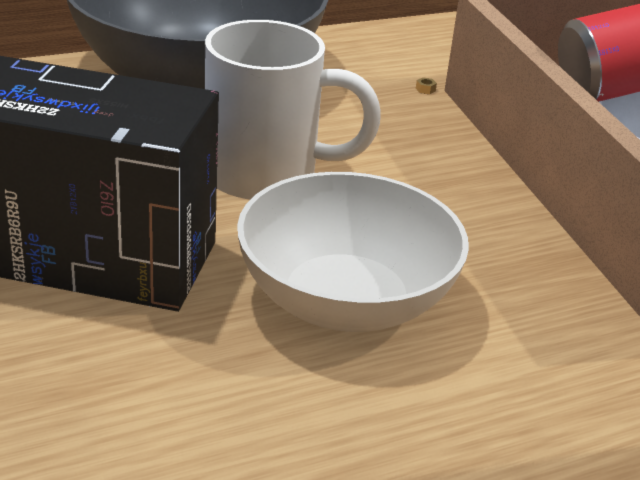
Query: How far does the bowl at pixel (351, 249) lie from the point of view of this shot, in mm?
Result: Approx. 581 mm.
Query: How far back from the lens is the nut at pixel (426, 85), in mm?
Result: Approx. 758 mm.
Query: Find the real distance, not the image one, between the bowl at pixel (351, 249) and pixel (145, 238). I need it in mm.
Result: Approx. 123 mm.
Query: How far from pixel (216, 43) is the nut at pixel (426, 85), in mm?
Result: Approx. 194 mm.
